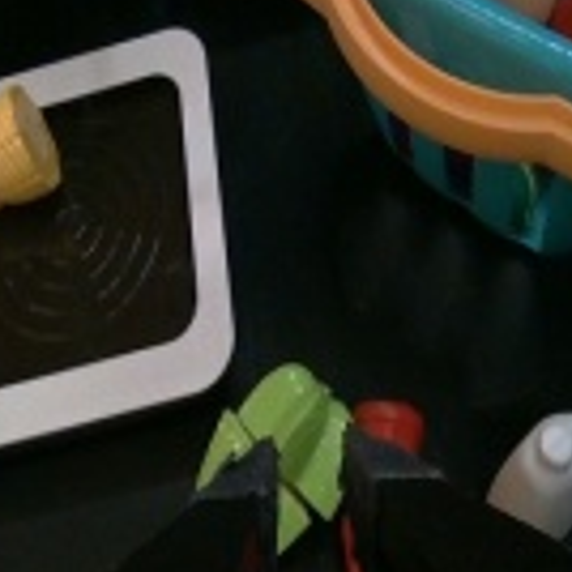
| depth reading for the white bottle at (557, 471) (cm) | 21.7 |
| the teal basket at (522, 49) camera distance (cm) | 21.7 |
| the white scale at (49, 241) ↔ the teal basket at (522, 49) distance (cm) | 21.5 |
| estimated 3D distance, the white bottle at (557, 471) to point (160, 505) (cm) | 15.9 |
